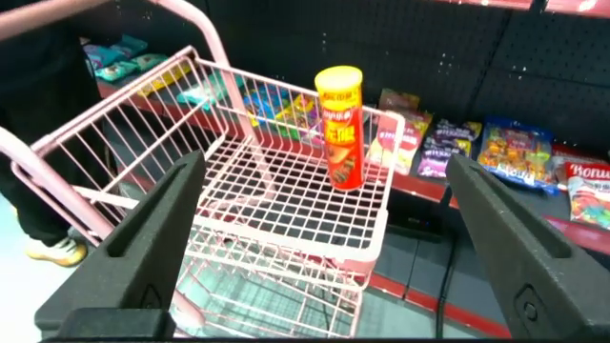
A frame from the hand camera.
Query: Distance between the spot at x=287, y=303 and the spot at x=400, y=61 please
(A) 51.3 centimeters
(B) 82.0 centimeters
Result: B
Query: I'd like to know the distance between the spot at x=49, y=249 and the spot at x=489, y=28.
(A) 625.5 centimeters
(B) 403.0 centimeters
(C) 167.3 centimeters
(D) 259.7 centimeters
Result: C
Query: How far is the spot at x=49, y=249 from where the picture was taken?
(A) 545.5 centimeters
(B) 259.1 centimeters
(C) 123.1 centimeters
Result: C
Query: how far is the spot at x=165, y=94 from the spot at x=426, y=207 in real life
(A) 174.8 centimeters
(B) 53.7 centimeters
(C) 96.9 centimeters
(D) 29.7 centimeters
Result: C
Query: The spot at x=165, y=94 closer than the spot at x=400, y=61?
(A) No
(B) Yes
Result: A
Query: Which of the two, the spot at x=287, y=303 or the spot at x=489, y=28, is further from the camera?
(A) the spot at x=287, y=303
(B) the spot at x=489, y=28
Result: A
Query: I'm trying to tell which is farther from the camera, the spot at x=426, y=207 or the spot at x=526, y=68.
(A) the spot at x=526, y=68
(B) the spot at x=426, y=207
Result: B
